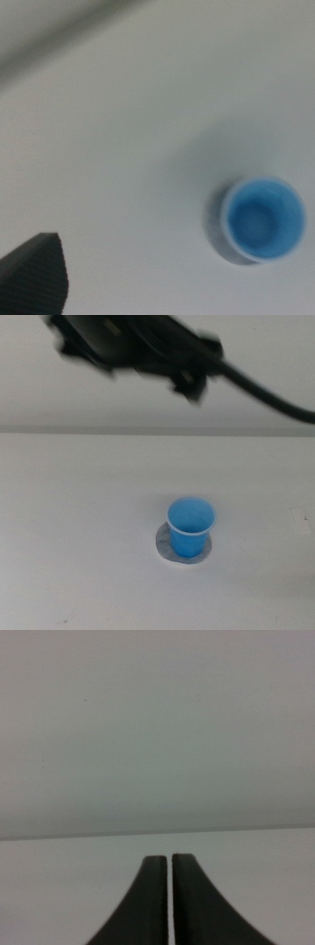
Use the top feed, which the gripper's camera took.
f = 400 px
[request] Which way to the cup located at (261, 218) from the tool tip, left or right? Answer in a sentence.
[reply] The cup located at (261, 218) is positioned to the gripper's right.
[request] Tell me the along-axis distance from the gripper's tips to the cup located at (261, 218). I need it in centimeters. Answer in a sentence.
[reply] Counting only the direction the gripper points, the cup located at (261, 218) is ahead of the jaw tips by 25 cm.
